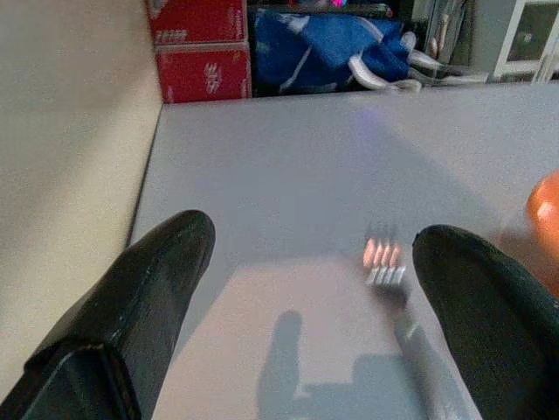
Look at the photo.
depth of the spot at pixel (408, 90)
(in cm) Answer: 70.2 centimetres
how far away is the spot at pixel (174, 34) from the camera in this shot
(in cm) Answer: 55.9 centimetres
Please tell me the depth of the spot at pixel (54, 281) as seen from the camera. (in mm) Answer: 180 millimetres
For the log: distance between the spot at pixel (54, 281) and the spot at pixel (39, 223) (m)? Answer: 0.031 metres
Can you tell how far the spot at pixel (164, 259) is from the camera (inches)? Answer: 2.9 inches
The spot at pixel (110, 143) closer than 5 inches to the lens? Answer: no
